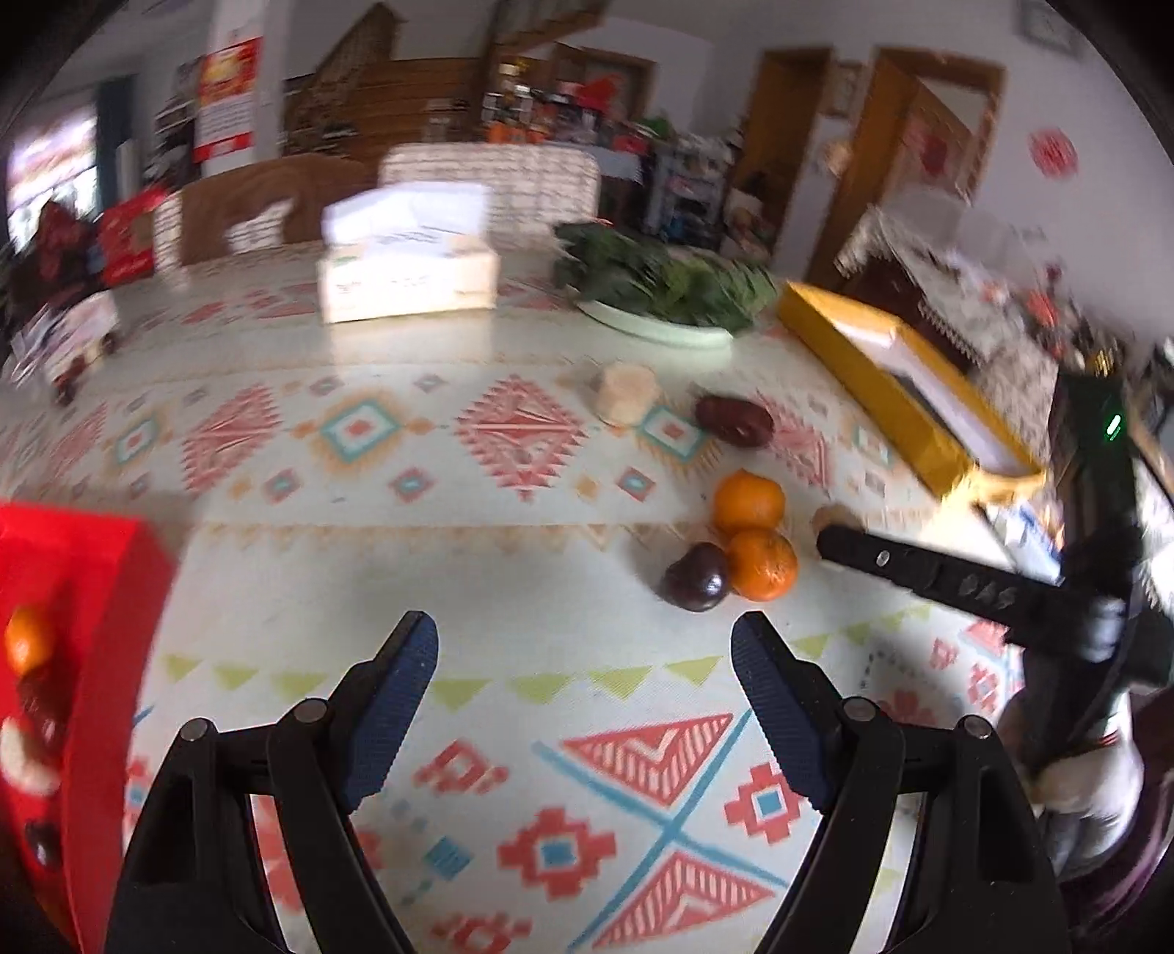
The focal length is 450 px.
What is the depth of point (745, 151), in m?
2.756
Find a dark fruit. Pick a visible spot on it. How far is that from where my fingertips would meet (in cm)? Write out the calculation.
Where the fingertips would meet: at (584, 612), depth ≈ 13.1 cm
Dark fruit: at (695, 584), depth ≈ 17.6 cm
Forward = object depth − fingertip depth = 17.6 − 13.1 = 4.5 cm
Right of the fingertips ≈ 4.4 cm
Down from the fingertips ≈ 0.2 cm
Distance = √(forward² + right² + down²) = √(4.5² + 4.4² + 0.2²) = 6.3 cm
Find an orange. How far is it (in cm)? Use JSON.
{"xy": [764, 564], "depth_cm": 17.6}
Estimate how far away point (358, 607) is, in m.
0.160
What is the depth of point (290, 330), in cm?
29.6
